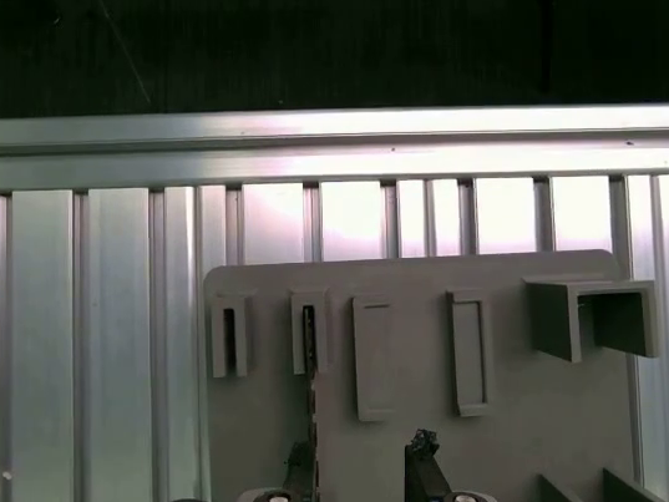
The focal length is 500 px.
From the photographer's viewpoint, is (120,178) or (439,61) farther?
(439,61)

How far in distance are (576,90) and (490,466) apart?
98.5cm

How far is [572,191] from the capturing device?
0.26 m

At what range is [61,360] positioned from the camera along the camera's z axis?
244 mm

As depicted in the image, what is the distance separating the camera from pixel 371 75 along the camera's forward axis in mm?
1006

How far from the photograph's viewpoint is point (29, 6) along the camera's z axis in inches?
38.93

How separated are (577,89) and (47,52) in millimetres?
1094

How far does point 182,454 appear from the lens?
24.6 cm

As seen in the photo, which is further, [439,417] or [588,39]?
[588,39]

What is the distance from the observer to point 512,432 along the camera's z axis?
246mm

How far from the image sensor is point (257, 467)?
24.2 cm

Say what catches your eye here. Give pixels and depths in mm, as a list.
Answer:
- grey fixture (510, 439): 246 mm

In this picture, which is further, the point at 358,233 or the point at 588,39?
the point at 588,39

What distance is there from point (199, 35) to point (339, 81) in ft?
0.99

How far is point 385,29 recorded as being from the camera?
1.01 meters

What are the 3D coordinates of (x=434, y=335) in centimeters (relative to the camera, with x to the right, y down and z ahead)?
(4.9, 4.2, 24.6)

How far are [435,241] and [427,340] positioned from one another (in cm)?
5.0

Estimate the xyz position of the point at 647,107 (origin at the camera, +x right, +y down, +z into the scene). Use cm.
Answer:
(16.3, -7.5, 25.9)
